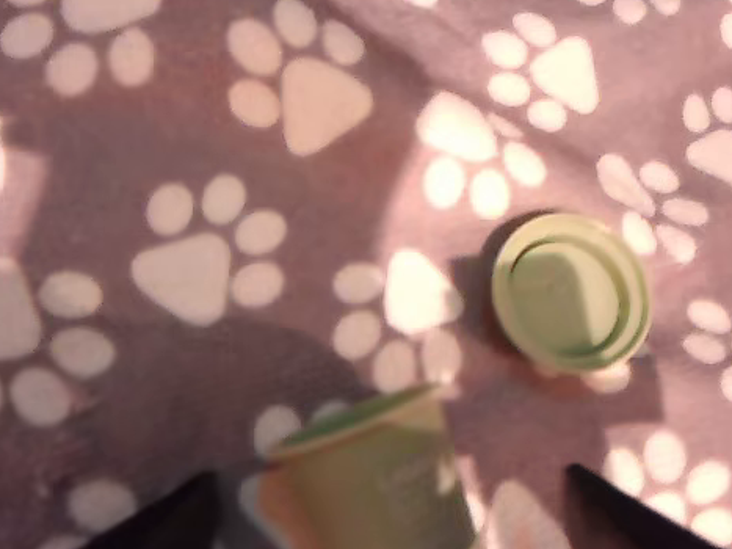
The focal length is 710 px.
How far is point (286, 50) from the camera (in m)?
0.151
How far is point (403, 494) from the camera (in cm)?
11.4
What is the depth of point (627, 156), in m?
0.181
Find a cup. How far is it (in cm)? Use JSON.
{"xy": [370, 469], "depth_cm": 11.2}
